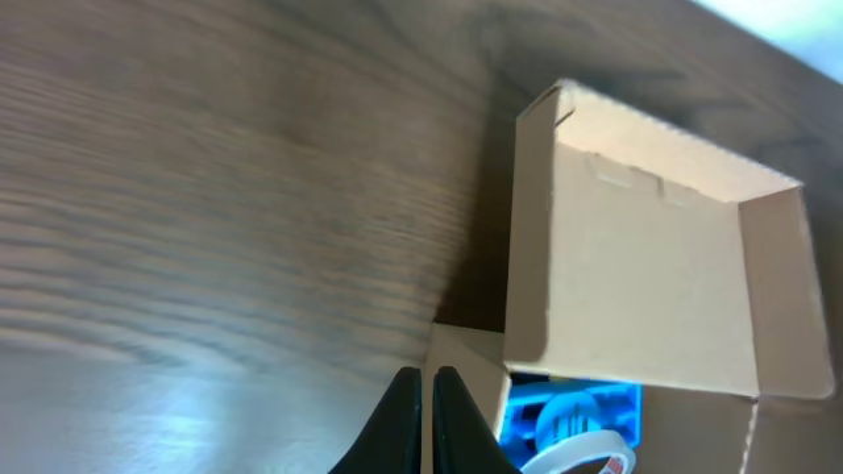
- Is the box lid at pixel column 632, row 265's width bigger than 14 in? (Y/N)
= N
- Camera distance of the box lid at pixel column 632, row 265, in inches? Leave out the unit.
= 9.7
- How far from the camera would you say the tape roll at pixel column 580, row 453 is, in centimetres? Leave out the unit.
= 26.2
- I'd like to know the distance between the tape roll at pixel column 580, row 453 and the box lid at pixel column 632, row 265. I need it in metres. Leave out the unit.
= 0.121
